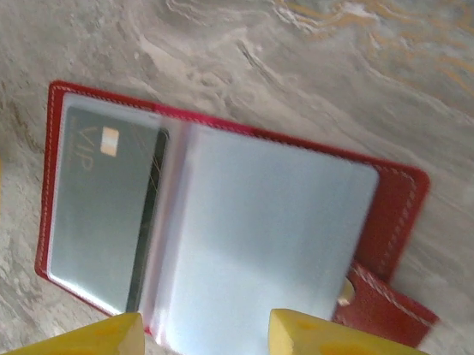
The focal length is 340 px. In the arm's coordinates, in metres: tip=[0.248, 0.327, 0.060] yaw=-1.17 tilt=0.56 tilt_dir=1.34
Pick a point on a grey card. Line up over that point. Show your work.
Grey card: pixel (103, 214)
Spot straight below the gripper: (255, 277)
Offset right in the picture ~ -0.067 m
Offset up in the picture ~ 0.023 m
Picture right, in the arm's axes = (cos(yaw), sin(yaw)) = (cos(-1.17), sin(-1.17)) = (0.390, -0.921)
Picture up, in the arm's axes = (-sin(yaw), cos(yaw)) = (0.921, 0.390)
Move = offset right * picture right + offset up * picture up = -0.067 * (0.390, -0.921) + 0.023 * (0.921, 0.390) = (-0.005, 0.071) m
New position = tip + move = (0.248, 0.327) + (-0.005, 0.071) = (0.243, 0.398) m
Distance to move = sqrt((-0.005)**2 + 0.071**2) = 0.071 m
Lined up before moving (within 0.02 m)? 0.071 >= 0.02, so no
